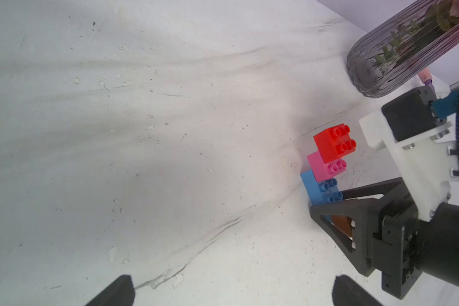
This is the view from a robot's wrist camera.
the pink brick at x=326, y=171 distance from fingertips	0.172 m
measured fingertip distance to the blue brick at x=324, y=192	0.181 m
